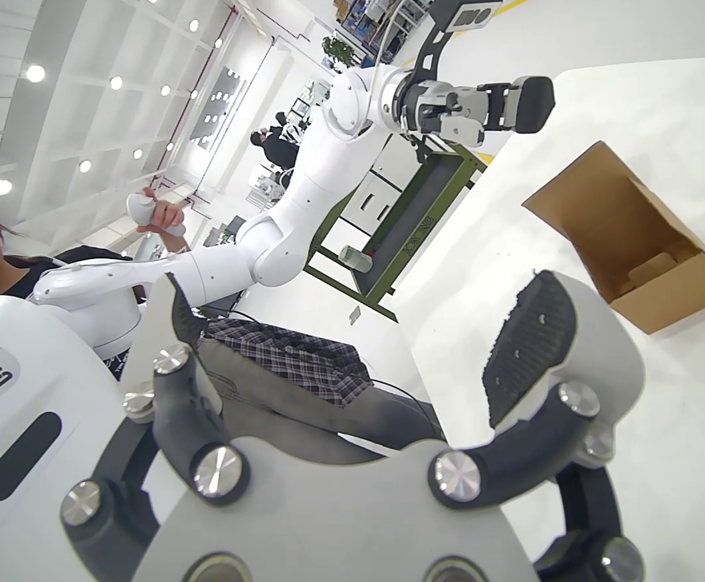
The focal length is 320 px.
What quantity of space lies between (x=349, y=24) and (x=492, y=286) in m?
5.430

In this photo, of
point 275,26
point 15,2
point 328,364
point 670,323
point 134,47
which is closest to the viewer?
point 670,323

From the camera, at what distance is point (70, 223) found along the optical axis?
14.819 ft

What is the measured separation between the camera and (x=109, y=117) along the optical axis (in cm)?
412.5

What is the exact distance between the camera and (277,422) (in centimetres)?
76.1

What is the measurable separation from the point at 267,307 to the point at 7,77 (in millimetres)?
3716

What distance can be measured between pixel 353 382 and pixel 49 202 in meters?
5.466

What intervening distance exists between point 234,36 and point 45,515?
6.754m

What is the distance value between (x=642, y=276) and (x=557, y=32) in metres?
2.070

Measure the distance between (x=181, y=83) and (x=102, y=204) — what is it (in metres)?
2.458

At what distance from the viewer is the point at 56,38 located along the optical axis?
2.903 m

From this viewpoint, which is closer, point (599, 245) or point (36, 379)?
point (36, 379)

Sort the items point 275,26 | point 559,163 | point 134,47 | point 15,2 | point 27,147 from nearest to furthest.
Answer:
point 559,163, point 15,2, point 27,147, point 134,47, point 275,26

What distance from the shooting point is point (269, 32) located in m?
4.786

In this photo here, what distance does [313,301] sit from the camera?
358.7 centimetres

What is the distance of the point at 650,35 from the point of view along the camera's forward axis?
1.036m

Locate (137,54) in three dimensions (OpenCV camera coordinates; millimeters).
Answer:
(-3052, -3295, 3939)

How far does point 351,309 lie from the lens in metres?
2.650

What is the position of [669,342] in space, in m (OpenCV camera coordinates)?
(0.296, 0.050, 0.288)

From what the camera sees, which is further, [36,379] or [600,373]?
[36,379]

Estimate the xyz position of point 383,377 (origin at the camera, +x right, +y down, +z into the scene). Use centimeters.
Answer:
(15.6, 48.1, 183.4)

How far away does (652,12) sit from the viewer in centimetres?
105.0

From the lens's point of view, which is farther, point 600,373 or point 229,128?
point 229,128
